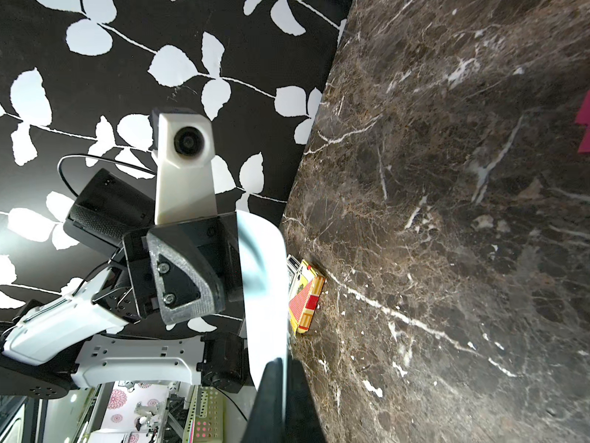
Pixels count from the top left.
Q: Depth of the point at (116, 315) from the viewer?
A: 26.7 centimeters
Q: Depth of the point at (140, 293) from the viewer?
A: 17.6 centimeters
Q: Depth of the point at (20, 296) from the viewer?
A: 60.2 centimeters
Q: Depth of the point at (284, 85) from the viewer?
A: 65.0 centimeters
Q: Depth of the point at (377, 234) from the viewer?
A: 33.2 centimeters
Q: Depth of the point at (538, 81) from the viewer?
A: 21.0 centimeters
